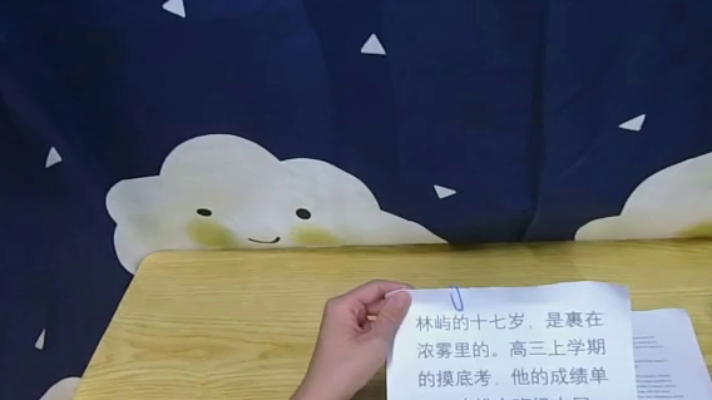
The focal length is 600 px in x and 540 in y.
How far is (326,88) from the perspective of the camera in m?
0.60

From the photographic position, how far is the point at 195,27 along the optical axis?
0.56 meters

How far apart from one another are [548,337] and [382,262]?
295 mm

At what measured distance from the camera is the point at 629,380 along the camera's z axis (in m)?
0.48

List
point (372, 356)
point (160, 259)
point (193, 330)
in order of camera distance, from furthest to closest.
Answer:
point (160, 259)
point (193, 330)
point (372, 356)

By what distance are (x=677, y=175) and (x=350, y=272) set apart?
1.309 ft

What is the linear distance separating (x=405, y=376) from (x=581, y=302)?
16.6cm

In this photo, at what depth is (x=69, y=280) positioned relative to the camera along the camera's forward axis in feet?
2.24

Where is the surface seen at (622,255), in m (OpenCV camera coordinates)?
(0.327, 0.076, 0.710)

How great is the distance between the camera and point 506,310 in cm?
51.1

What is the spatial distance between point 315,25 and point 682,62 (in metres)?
0.33

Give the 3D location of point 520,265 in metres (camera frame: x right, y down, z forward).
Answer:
(0.203, 0.091, 0.726)

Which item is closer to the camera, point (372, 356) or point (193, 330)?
point (372, 356)

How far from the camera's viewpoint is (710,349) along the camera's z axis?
0.59 meters

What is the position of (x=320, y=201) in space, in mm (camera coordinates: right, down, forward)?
(-42, 2, 725)

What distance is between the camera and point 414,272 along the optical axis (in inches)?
29.25

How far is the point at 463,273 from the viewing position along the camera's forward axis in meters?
0.73

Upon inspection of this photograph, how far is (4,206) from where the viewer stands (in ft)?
1.92

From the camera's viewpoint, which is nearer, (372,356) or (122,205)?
(372,356)

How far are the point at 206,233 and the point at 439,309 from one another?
395 millimetres

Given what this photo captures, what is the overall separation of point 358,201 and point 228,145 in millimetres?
161

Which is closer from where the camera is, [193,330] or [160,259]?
[193,330]

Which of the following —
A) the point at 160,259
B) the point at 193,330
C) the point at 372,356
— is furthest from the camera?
the point at 160,259
